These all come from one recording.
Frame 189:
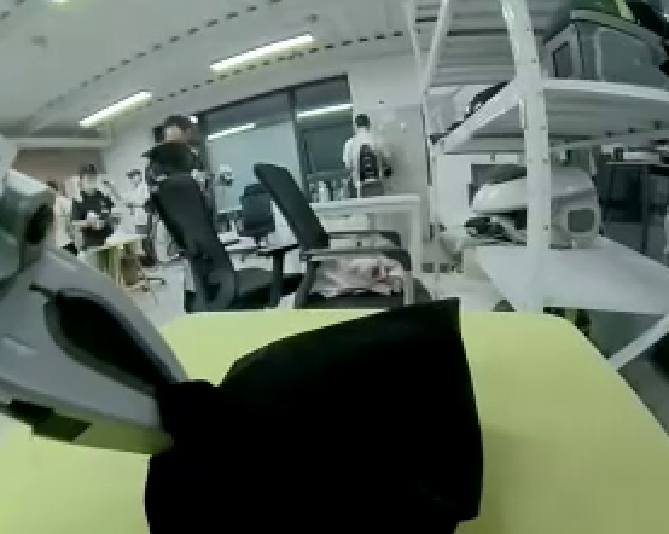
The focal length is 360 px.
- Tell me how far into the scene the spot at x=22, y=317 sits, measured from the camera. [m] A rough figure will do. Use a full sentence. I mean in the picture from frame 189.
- Seen from the camera, the spot at x=22, y=317 lies at a depth of 0.10 m.
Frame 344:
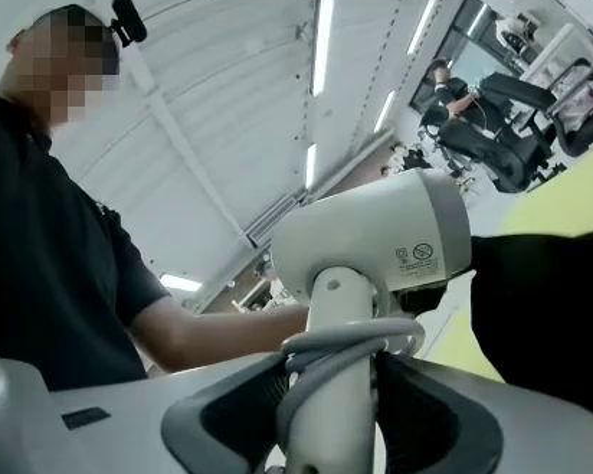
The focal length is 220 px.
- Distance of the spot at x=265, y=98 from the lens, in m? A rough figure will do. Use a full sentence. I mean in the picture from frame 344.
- Judging by eye, the spot at x=265, y=98 is 2.47 m from the camera.
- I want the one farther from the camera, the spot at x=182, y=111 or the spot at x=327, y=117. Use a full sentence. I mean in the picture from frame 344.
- Between the spot at x=182, y=111 and the spot at x=327, y=117, the one lying at greater depth is the spot at x=327, y=117.
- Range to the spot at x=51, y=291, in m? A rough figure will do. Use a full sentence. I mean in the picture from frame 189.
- The estimated depth of the spot at x=51, y=291 from the camera is 0.12 m.
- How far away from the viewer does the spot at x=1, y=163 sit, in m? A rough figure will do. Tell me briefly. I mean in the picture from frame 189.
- The depth of the spot at x=1, y=163 is 0.10 m.
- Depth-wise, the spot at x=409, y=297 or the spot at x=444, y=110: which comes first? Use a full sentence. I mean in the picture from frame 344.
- In the depth comparison of the spot at x=409, y=297 and the spot at x=444, y=110, the closer one is the spot at x=409, y=297.
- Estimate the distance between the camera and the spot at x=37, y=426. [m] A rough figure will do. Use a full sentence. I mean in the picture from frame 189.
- In camera coordinates, the spot at x=37, y=426 has a depth of 0.09 m.
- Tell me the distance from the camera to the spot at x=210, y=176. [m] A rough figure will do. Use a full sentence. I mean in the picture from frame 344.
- From where the picture was taken, the spot at x=210, y=176 is about 2.79 m away.
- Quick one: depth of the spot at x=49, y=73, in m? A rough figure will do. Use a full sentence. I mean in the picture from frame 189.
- The camera's distance to the spot at x=49, y=73 comes out to 3.28 m.
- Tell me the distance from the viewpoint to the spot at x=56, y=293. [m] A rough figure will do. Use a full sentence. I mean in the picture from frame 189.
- Measured from the camera, the spot at x=56, y=293 is 0.12 m away.
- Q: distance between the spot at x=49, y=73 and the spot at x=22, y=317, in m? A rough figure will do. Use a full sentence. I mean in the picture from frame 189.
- Measured point to point, the spot at x=49, y=73 and the spot at x=22, y=317 are 4.89 m apart.
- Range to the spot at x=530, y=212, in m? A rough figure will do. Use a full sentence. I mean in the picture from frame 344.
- Relative to the camera, the spot at x=530, y=212 sits at a depth of 0.33 m.
